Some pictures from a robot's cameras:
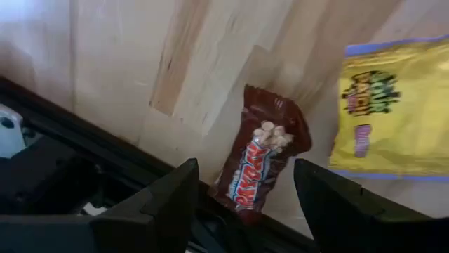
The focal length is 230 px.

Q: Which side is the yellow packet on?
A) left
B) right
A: B)
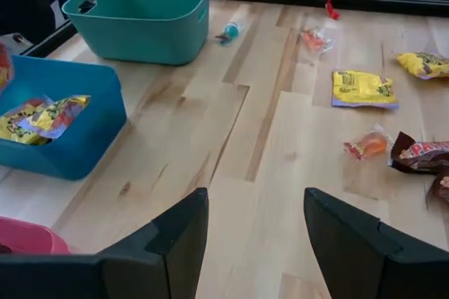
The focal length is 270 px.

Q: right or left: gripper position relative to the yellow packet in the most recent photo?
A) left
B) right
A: A)
